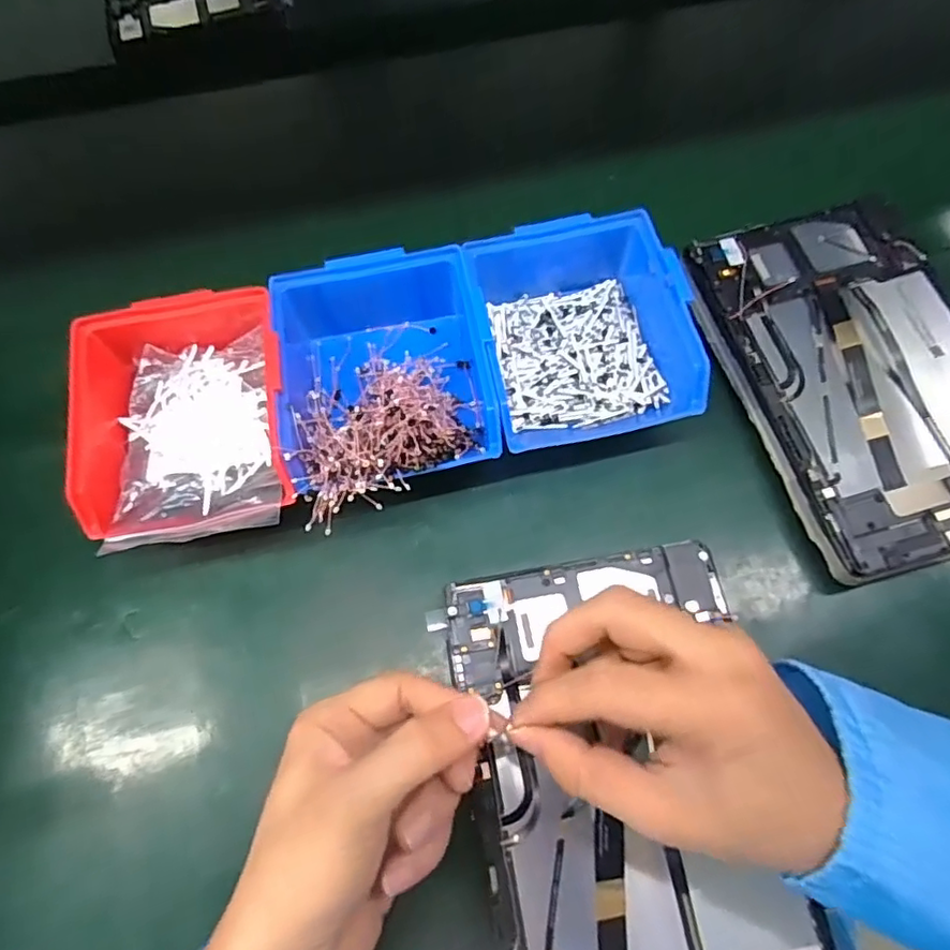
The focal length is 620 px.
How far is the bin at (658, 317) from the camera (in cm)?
39.7
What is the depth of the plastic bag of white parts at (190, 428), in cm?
37.2
